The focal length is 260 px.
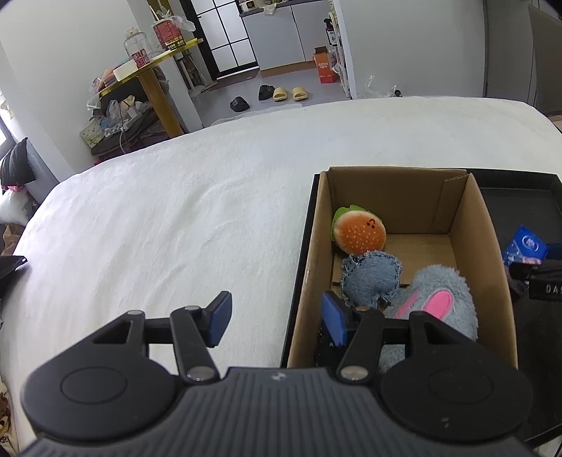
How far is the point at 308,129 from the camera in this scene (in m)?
0.535

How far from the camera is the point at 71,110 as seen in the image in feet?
3.478

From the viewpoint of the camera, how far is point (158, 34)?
2.428 ft

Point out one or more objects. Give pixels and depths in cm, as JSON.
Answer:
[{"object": "cardboard box", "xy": [309, 281], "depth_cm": 18.3}]

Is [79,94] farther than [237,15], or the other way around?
[237,15]

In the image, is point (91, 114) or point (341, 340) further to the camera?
point (91, 114)

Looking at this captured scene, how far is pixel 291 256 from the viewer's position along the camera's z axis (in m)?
0.332

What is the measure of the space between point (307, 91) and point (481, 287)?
2.058 metres

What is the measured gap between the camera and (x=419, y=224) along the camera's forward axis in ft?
0.881

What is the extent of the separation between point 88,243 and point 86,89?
136.0 cm

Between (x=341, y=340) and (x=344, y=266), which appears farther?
(x=344, y=266)

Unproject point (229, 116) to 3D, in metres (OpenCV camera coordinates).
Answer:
(-0.384, -0.923, 1.893)

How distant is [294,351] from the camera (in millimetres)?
152

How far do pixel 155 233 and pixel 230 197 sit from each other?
157 mm

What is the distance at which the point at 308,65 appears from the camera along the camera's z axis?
2.264 metres

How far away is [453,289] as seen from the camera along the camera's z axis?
0.140 metres

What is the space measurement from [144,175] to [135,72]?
447 mm

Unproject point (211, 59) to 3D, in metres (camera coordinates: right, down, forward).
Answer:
(-0.830, -2.170, 2.651)
